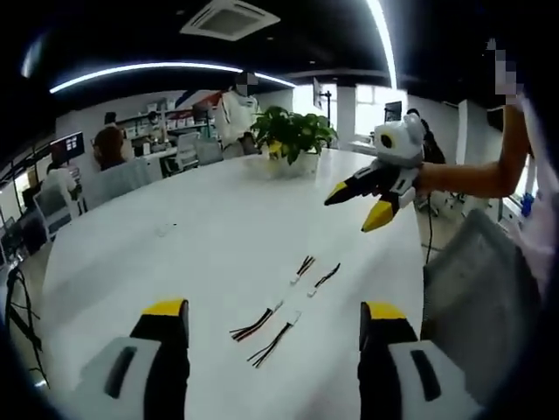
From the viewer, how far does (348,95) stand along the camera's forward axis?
4.168 metres

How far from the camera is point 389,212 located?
0.721 feet

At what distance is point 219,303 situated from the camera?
249 mm

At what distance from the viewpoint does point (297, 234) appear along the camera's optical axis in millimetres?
416

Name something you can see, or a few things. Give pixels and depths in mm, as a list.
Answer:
- white round table (201,228): 441 mm

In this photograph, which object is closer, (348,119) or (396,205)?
(396,205)

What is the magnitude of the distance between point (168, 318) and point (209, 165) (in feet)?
3.965

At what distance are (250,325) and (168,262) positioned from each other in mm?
221

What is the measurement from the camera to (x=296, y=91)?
4.780 meters

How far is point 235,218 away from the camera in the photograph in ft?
1.602

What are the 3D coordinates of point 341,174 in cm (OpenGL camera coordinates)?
(32.3, 21.8, -88.8)

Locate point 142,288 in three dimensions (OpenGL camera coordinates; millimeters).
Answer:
(-250, -131, -253)

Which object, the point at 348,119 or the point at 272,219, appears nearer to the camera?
the point at 272,219

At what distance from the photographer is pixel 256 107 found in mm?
1485

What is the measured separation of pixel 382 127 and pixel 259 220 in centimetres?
35.8

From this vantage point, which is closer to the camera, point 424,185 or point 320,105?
point 424,185

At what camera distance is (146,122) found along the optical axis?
4.050m

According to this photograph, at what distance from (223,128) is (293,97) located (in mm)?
4716
